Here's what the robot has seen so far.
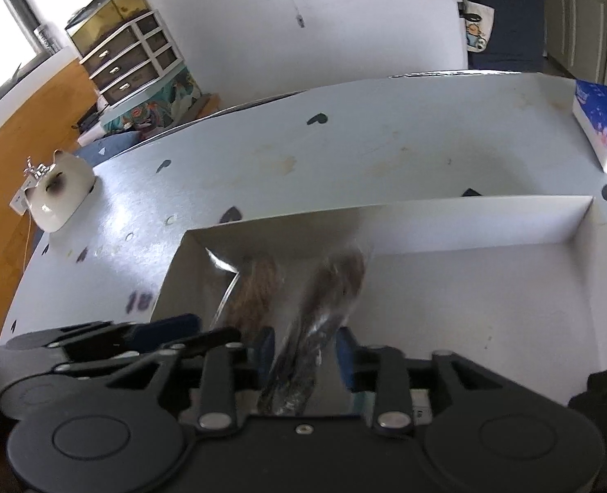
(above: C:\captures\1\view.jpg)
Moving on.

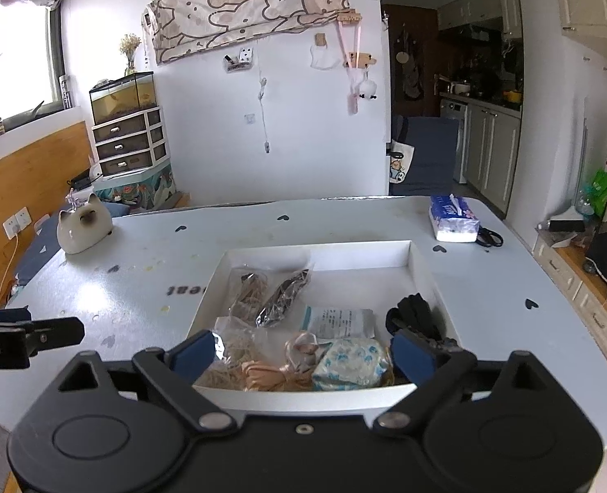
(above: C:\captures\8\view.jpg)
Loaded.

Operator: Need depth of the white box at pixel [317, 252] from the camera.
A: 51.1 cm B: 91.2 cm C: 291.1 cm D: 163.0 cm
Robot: A
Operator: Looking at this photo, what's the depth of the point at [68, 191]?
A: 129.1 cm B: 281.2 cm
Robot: A
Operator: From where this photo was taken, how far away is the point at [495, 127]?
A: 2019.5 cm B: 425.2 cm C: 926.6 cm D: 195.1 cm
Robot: D
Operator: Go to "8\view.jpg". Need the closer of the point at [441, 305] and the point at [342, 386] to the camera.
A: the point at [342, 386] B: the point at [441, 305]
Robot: A
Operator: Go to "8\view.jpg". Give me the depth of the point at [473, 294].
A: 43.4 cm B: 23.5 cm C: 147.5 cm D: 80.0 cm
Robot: A
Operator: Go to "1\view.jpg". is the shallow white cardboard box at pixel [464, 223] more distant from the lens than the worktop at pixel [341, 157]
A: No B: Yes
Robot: A
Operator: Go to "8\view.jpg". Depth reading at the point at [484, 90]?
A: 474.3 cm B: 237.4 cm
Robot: B
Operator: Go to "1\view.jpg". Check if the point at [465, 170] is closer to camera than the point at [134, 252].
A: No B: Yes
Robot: B
